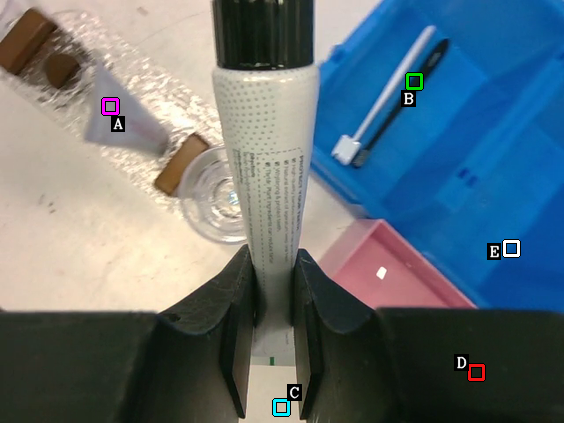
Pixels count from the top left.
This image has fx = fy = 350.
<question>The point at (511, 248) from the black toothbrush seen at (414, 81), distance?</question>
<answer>0.224 m.</answer>
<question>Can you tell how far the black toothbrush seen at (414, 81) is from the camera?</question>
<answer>0.386 m.</answer>
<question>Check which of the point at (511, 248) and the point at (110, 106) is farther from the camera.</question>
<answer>The point at (511, 248).</answer>
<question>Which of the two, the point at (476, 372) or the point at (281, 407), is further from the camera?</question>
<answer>The point at (281, 407).</answer>
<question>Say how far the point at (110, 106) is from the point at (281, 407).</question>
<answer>0.350 m.</answer>
